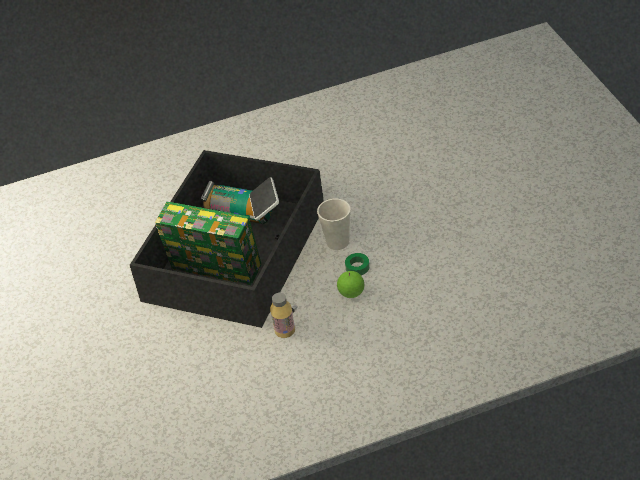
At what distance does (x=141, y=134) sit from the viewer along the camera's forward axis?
4.510 metres

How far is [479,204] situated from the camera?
2879 millimetres

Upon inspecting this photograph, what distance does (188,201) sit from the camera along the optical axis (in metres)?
2.891

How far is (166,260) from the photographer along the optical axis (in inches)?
111.62

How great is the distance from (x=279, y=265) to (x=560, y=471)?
1093 millimetres

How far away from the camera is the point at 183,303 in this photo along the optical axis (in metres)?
2.709

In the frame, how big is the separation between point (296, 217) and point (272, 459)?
1.946ft

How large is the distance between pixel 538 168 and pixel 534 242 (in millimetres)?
255

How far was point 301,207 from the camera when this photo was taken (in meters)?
2.774

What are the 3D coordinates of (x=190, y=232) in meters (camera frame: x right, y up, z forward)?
(-0.285, 0.016, 2.681)

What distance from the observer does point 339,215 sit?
2.816m

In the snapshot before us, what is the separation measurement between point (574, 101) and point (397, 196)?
560mm

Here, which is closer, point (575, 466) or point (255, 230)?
point (255, 230)

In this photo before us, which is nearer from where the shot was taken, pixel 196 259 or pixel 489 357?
pixel 489 357

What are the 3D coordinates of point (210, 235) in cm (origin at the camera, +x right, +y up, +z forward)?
(-23.9, 1.0, 266.3)

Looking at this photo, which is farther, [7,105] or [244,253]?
[7,105]

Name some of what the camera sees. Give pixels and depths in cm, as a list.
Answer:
- bottle (282, 316): 259.3 cm
- phone (264, 198): 278.8 cm

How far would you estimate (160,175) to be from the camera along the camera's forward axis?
3074mm
